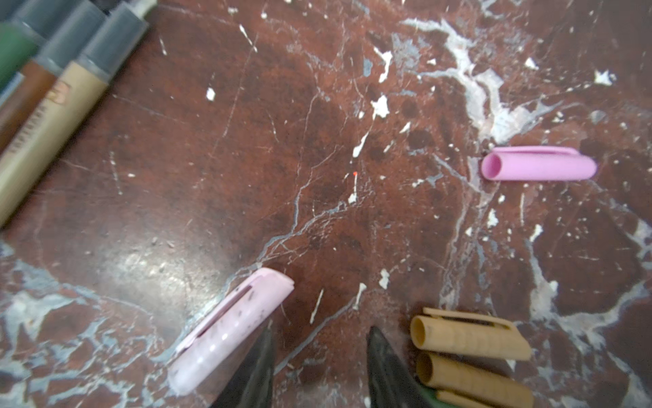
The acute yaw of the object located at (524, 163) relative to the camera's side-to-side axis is 1°.
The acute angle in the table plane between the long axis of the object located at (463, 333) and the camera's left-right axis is 9°.
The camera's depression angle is 80°.
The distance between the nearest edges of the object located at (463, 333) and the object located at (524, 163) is 0.063 m.
